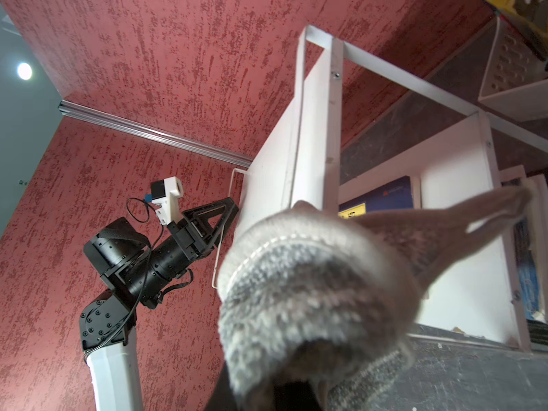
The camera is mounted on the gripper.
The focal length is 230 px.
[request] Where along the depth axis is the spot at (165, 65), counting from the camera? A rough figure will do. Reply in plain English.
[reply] Along the camera's viewing axis, the spot at (165, 65) is 58 cm out.
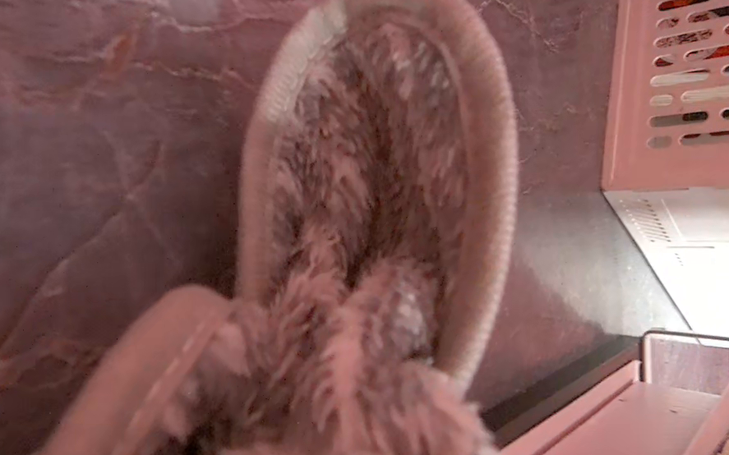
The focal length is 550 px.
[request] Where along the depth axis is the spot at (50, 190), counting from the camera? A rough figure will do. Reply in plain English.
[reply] Along the camera's viewing axis, the spot at (50, 190) is 9 cm out.
